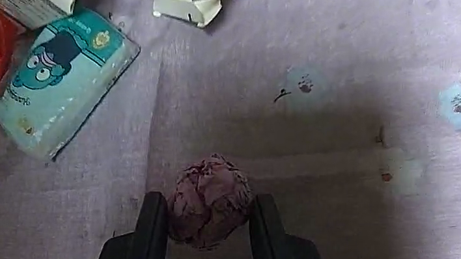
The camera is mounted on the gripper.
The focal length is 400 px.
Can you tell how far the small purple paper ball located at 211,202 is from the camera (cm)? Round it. about 11 cm
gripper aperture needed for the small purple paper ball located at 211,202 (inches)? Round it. about 1 in
